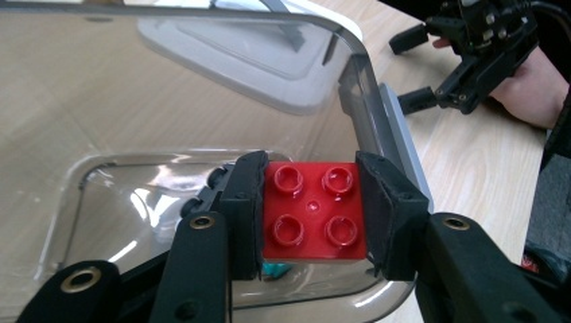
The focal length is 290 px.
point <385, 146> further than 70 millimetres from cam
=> yes
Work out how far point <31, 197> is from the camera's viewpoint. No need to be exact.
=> roughly 227 millimetres
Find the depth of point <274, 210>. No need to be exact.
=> roughly 96 millimetres
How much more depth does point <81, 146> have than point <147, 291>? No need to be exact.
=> roughly 180 millimetres
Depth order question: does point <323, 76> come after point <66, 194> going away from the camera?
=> no
